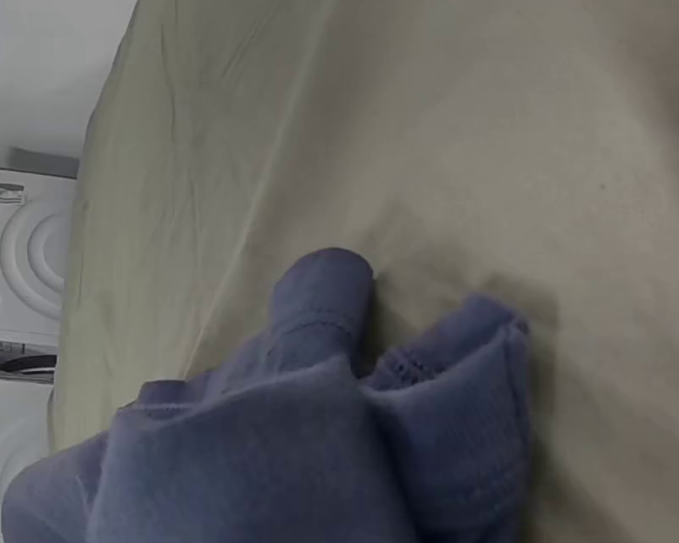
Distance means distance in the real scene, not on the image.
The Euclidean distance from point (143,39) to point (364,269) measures 22.1 in.
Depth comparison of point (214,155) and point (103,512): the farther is point (214,155).
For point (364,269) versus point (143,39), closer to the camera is point (364,269).
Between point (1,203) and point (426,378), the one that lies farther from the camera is point (1,203).
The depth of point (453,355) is 3.0 in.
